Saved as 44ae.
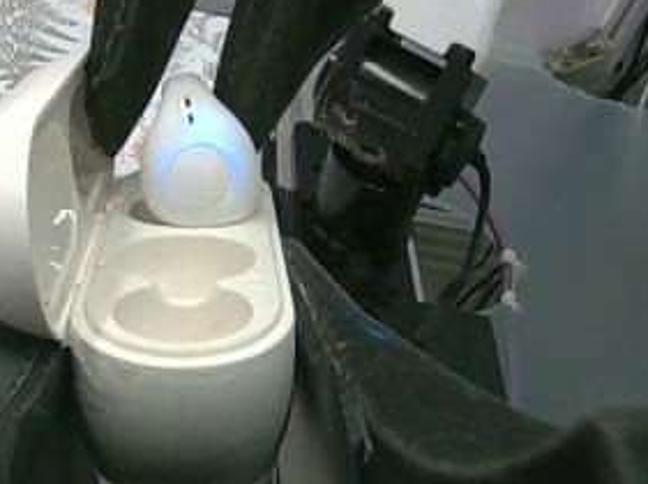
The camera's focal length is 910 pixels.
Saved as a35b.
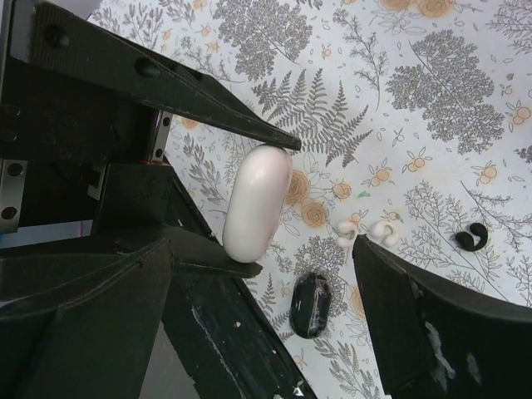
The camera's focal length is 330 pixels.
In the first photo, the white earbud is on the left.
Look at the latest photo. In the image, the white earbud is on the right.
